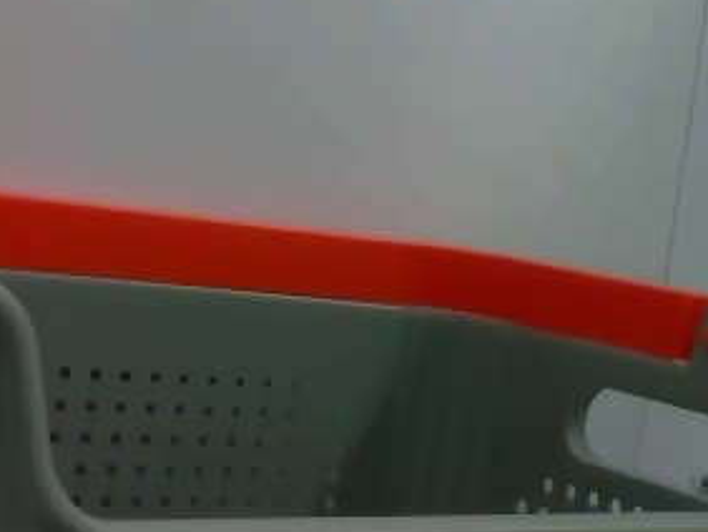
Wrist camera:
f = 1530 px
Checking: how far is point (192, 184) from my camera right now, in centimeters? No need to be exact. 53 centimeters
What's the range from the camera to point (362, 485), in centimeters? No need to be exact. 56 centimeters
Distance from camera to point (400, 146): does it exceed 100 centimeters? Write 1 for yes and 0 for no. 0
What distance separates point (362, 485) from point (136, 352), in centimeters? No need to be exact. 10 centimeters
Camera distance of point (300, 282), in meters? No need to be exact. 0.54 meters
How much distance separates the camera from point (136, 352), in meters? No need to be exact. 0.51 meters
